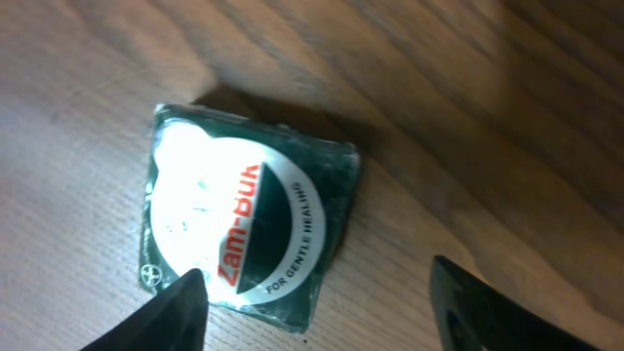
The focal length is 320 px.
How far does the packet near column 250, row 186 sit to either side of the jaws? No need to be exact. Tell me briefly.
Approximately 0.02 meters to the left.
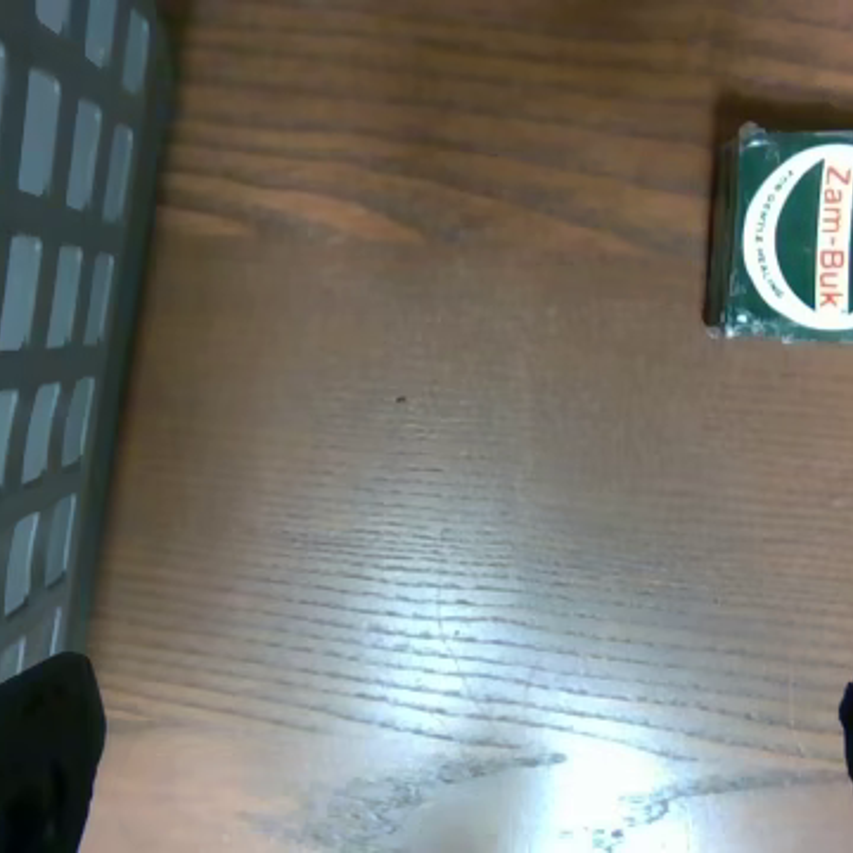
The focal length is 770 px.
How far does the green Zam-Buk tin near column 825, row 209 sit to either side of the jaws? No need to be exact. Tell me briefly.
Approximately 0.11 meters to the right.
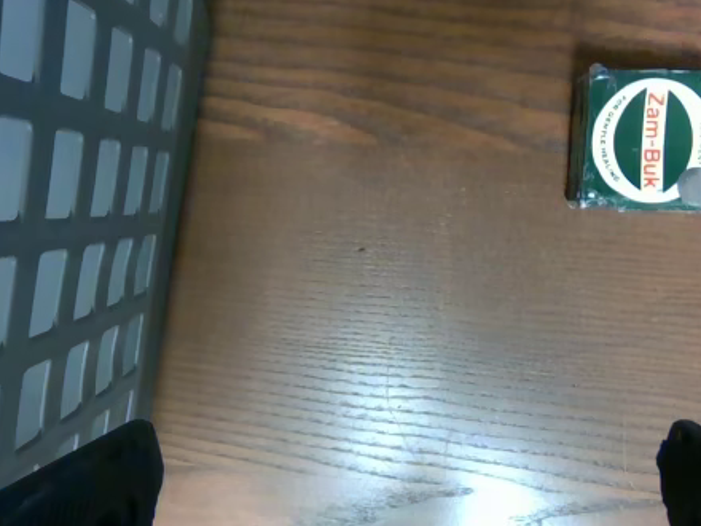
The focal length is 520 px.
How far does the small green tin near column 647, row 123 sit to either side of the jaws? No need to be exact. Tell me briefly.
Approximately 0.11 meters to the right.
